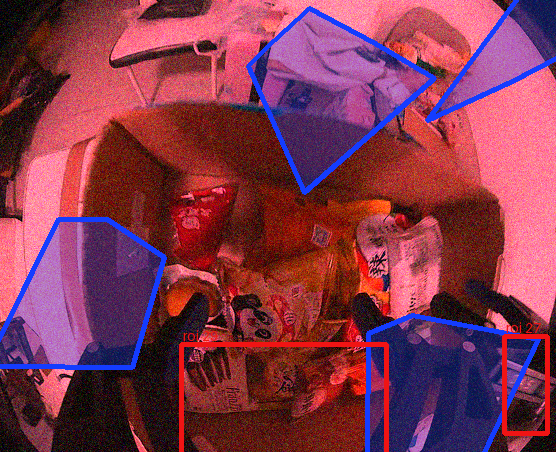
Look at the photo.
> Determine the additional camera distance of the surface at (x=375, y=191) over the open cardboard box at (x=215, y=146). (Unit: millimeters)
74mm
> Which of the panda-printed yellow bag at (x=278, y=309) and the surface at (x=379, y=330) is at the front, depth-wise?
the surface at (x=379, y=330)
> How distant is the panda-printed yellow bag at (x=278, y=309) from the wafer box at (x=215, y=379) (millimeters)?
93mm
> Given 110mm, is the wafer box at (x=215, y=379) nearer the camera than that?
no
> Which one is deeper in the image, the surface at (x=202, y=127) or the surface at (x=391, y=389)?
the surface at (x=391, y=389)
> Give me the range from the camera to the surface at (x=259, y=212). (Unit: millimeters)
179mm
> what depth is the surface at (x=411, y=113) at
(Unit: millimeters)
537mm
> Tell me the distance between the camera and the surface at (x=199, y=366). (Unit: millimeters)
142mm
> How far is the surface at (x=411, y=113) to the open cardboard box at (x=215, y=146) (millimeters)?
742mm
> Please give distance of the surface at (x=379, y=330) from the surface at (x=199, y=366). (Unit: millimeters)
143mm
